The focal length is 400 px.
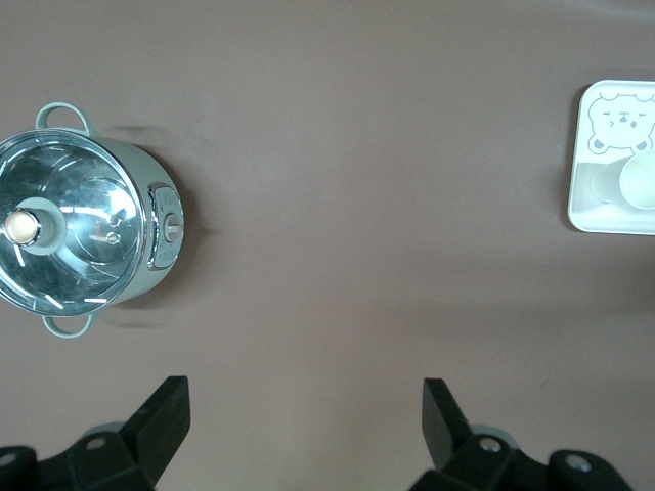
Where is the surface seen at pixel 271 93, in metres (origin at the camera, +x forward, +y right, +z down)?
(0.605, -0.090, -0.239)

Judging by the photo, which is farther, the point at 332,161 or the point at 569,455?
the point at 332,161

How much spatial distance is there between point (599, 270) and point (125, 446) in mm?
690

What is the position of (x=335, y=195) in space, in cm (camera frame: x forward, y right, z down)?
(61.8, 0.7, -8.4)

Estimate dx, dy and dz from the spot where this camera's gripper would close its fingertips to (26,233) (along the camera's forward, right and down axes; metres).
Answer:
(0.287, -0.340, -0.081)

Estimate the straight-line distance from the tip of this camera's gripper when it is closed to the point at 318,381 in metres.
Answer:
0.512

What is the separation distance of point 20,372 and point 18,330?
2.92 inches

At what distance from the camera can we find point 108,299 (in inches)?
20.54

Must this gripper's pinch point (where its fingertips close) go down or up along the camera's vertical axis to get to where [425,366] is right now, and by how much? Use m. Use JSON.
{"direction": "down", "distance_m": 0.127}

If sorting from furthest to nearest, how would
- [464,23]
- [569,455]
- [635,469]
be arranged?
[635,469] > [464,23] > [569,455]

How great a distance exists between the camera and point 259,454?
67.2cm

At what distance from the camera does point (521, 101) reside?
1.934ft

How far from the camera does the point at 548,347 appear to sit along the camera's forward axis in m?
0.628

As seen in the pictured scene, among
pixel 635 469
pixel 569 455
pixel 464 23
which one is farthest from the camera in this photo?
pixel 635 469

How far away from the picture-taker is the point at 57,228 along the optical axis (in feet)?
1.555

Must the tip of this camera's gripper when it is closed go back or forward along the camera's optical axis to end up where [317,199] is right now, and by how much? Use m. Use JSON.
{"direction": "forward", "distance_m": 0.456}

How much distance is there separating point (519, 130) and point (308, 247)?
36.6cm

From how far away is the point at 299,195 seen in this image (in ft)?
2.035

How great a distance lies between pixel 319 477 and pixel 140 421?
2.123 feet

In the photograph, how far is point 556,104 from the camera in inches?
23.12

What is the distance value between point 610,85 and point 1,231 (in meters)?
0.869

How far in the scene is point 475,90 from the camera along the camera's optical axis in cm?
59.1

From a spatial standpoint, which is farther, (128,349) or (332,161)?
(128,349)

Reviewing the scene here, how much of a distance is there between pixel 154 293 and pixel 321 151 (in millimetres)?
357

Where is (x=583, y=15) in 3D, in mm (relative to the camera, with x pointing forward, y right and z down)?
(572, 368, -341)

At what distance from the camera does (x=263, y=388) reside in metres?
0.659
